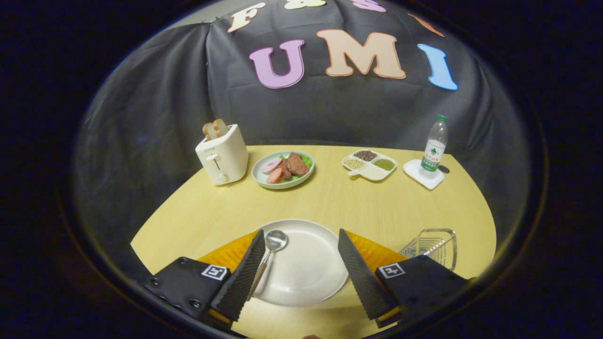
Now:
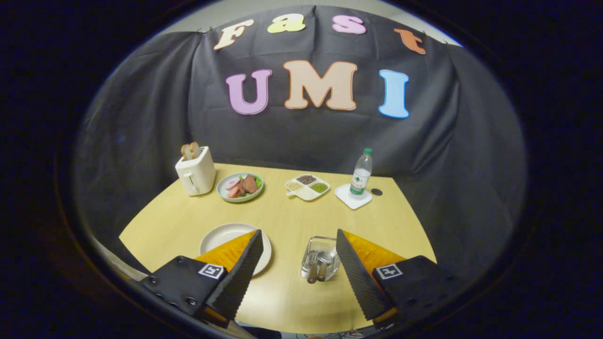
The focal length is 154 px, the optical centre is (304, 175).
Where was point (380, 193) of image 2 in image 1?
[447, 170]
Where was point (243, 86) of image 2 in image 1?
[271, 59]
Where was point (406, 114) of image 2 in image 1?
[455, 86]
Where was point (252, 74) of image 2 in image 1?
[280, 46]
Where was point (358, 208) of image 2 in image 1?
[434, 188]
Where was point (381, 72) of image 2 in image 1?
[420, 46]
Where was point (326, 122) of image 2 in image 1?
[375, 91]
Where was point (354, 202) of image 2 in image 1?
[427, 181]
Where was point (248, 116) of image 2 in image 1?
[281, 90]
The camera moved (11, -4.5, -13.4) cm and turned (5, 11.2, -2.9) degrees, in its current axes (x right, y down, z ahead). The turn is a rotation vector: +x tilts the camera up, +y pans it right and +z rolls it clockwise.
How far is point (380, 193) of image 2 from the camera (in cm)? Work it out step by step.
Same point in image 1: (447, 170)
Lens distortion: too large to triangulate
Estimated depth ≈ 62.4 cm
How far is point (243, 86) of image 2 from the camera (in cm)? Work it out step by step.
Same point in image 1: (271, 59)
Lens distortion: too large to triangulate
Estimated depth ≈ 65.9 cm
